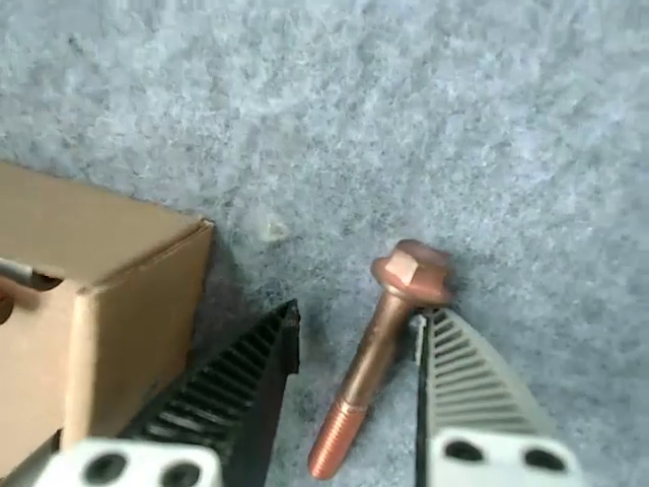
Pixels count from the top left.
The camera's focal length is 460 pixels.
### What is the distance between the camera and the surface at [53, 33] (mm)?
roughly 115 millimeters

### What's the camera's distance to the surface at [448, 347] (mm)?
roughly 104 millimeters

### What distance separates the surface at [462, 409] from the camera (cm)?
roughly 8.6 centimeters

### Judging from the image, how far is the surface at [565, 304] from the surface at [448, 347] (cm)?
roughly 3.5 centimeters

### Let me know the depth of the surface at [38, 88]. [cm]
roughly 12.0 centimeters

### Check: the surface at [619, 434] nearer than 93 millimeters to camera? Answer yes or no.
no

